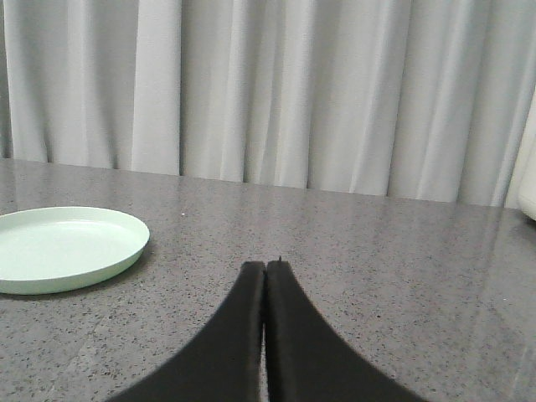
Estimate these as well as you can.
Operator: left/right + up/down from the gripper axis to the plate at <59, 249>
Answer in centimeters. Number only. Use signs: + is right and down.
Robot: -21.7, 15.3
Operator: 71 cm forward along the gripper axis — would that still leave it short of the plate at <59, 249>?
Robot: No.
